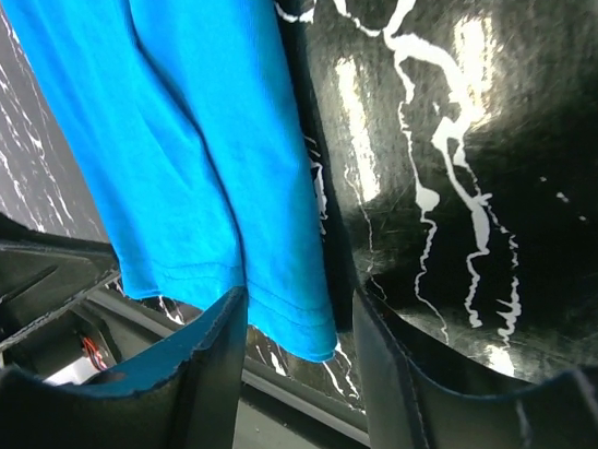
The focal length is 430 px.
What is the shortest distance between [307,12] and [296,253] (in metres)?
0.074

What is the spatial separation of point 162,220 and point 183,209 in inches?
1.02

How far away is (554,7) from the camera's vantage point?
0.261ft

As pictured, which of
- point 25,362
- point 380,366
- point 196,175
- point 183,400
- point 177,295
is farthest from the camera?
point 25,362

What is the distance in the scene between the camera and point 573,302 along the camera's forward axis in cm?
9.9

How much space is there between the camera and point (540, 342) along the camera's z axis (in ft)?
0.356

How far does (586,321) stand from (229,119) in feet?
0.388

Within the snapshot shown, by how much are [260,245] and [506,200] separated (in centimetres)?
9.0

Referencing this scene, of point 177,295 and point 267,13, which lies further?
point 177,295

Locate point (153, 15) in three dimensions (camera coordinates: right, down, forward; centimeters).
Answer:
(-5.0, -7.2, 15.0)

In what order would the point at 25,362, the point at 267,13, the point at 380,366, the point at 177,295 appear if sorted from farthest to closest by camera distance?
1. the point at 25,362
2. the point at 177,295
3. the point at 267,13
4. the point at 380,366

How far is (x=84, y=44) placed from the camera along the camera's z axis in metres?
0.198

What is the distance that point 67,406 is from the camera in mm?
42

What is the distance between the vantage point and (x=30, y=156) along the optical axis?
0.368 m

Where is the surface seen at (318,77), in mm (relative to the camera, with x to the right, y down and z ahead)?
(6, -42, 124)

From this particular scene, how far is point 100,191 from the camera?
9.91 inches

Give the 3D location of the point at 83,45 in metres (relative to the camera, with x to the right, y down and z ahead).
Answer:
(-0.099, -0.082, 0.200)

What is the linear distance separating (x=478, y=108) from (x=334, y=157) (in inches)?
1.84

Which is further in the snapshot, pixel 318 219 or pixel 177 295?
pixel 177 295

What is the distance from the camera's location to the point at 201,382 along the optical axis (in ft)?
0.273

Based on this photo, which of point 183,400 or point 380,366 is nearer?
point 183,400

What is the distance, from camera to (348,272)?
0.149 metres

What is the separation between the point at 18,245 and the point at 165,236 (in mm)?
105
